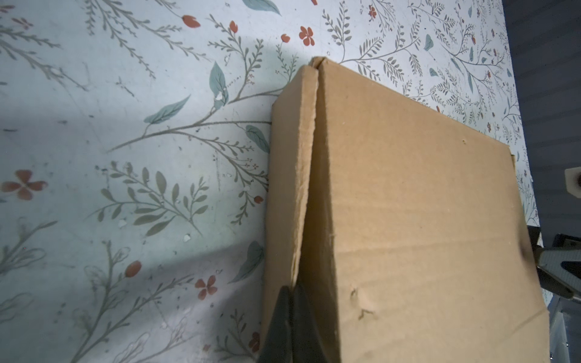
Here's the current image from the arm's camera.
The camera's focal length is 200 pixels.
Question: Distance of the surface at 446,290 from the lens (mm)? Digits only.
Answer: 122

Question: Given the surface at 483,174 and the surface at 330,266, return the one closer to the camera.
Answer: surface at 330,266

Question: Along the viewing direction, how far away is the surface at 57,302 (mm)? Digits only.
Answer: 91

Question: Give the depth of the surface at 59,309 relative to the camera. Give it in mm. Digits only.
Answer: 91

